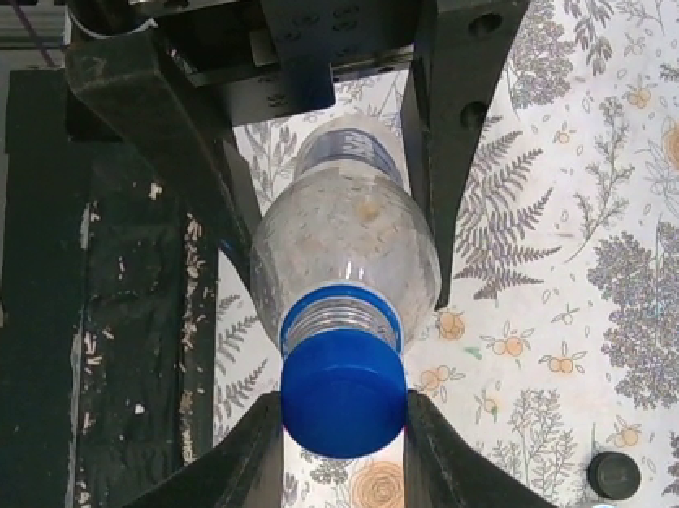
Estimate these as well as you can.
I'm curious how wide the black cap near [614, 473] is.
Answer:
3.3 cm.
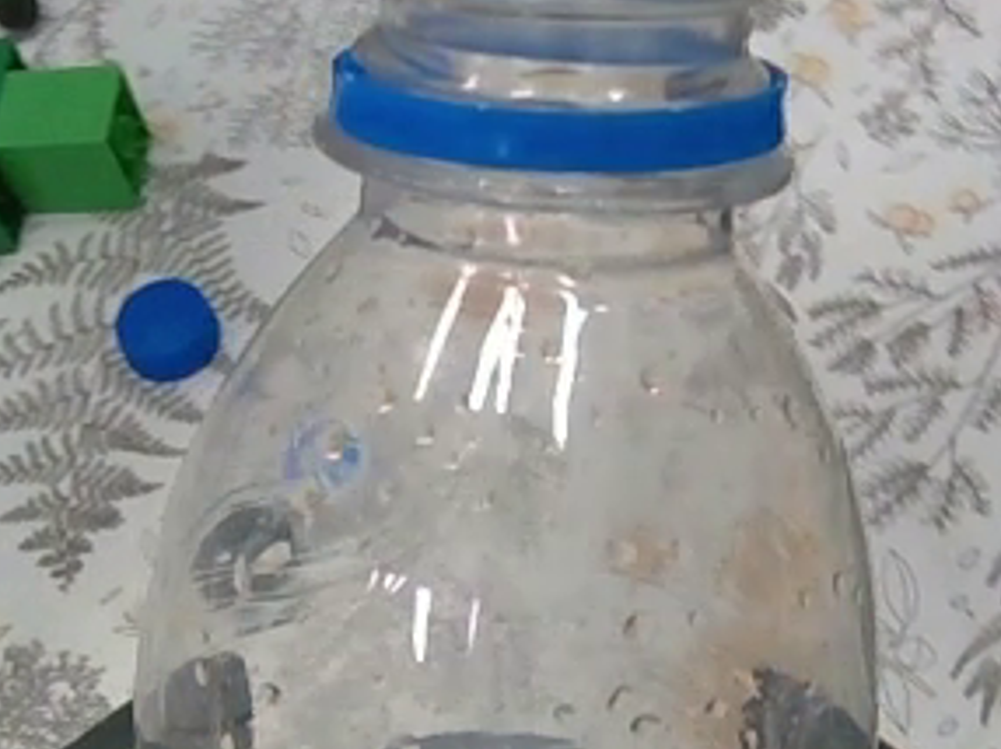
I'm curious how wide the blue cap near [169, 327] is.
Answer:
3.0 cm.
